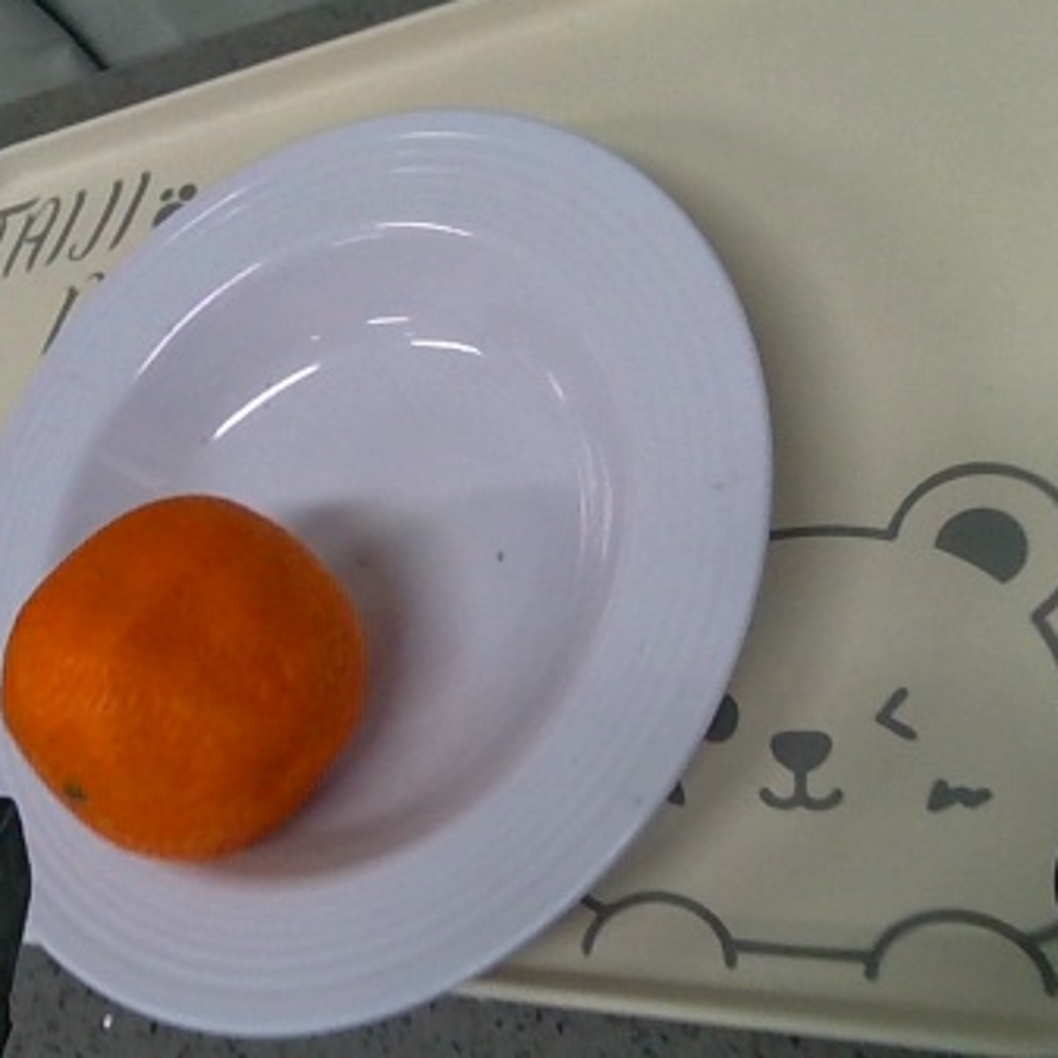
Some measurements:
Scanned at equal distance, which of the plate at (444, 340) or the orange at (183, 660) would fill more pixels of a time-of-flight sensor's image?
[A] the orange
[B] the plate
B
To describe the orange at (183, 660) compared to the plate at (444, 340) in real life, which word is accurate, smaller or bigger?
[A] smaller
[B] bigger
A
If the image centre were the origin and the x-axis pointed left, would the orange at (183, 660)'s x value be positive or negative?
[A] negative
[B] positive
B
